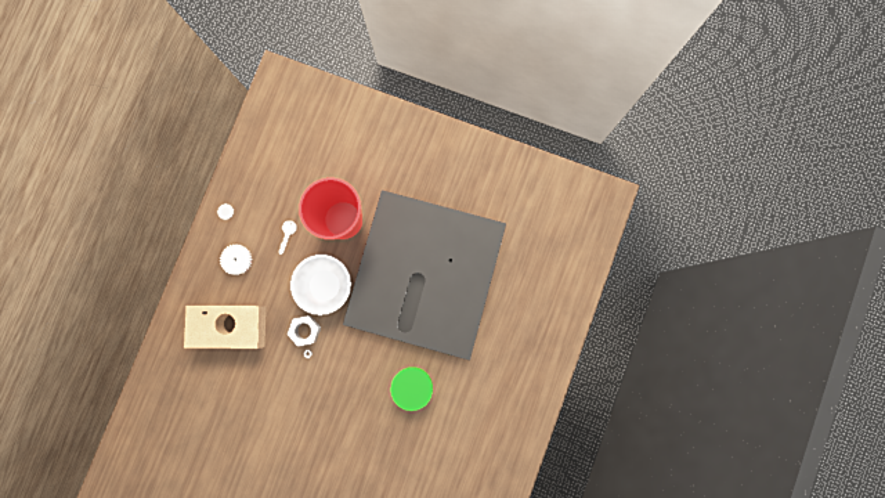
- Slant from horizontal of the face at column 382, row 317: 0°
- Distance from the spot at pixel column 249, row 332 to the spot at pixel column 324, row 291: 0.119 metres
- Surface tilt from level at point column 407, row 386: 0°
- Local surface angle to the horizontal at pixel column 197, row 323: 0°
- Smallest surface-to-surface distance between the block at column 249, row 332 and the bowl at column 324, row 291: 0.049 metres
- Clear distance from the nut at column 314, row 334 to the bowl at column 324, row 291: 0.009 metres
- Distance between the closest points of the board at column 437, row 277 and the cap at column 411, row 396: 0.031 metres
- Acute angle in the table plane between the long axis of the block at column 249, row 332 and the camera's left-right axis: 0°
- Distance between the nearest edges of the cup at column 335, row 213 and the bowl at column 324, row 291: 0.026 metres
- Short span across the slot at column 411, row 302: 0.022 metres
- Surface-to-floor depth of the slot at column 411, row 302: 0.010 metres
